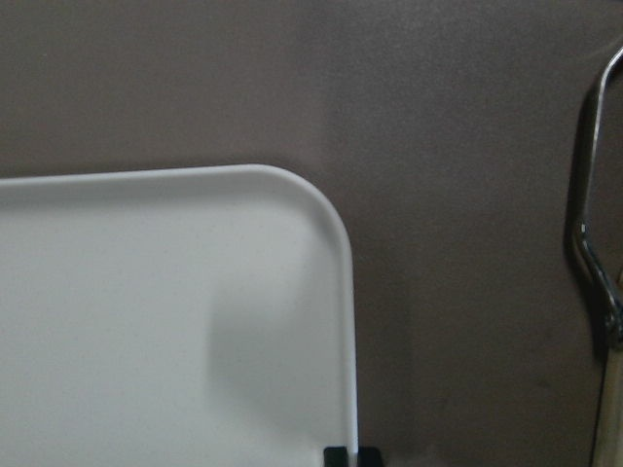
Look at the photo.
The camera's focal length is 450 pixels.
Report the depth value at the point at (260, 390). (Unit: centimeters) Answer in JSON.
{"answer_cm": 16.3}

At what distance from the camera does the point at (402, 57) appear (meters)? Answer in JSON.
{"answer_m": 0.158}

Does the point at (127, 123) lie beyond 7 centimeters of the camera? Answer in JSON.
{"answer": true}

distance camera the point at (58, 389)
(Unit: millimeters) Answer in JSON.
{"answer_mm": 172}

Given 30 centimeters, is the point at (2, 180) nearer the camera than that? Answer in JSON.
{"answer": true}

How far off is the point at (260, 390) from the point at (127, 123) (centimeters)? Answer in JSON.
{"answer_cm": 11.3}

